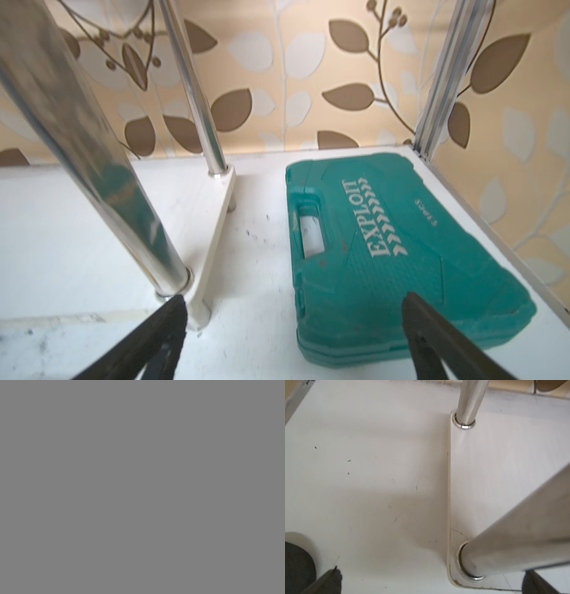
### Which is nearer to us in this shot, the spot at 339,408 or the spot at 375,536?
The spot at 375,536.

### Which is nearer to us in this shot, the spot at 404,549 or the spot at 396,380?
The spot at 404,549.

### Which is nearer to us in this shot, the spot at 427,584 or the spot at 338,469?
The spot at 427,584.

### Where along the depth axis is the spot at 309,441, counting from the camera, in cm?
Roughly 28.6 cm.

